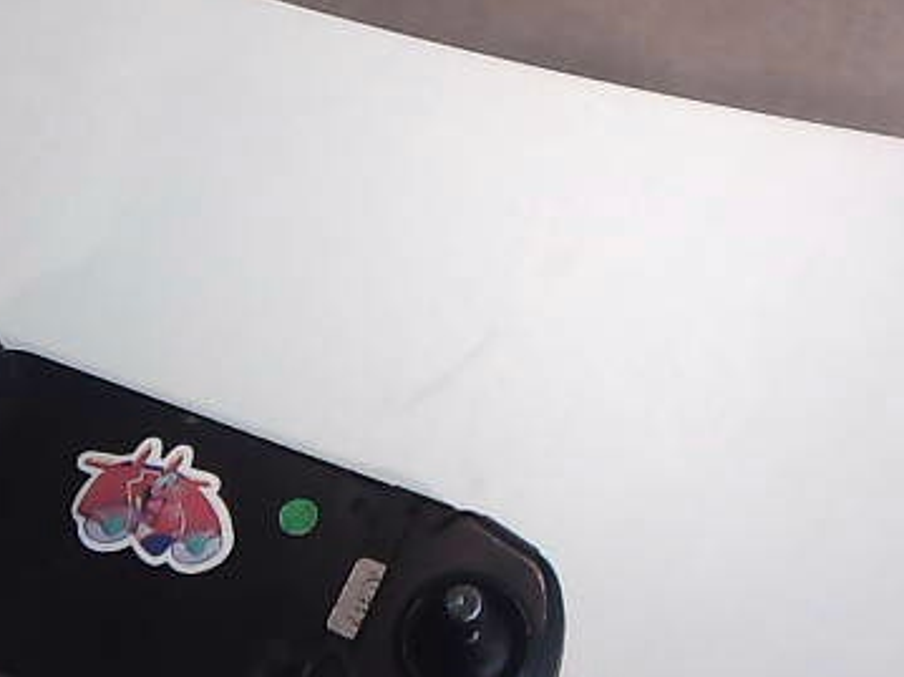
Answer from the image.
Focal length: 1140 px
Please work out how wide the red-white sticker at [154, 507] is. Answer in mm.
30 mm.
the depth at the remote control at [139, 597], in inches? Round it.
11 in.
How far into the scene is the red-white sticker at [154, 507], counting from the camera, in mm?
300 mm.
